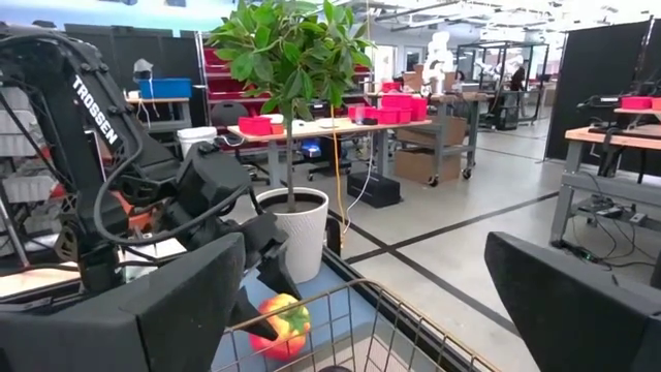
Measured sideways from the fingers, the position of the potted plant is 63 mm left.
For the jaws to point directly at the potted plant, the camera frame direction is up.
From the viewpoint of this photo, the potted plant is 437 mm away.
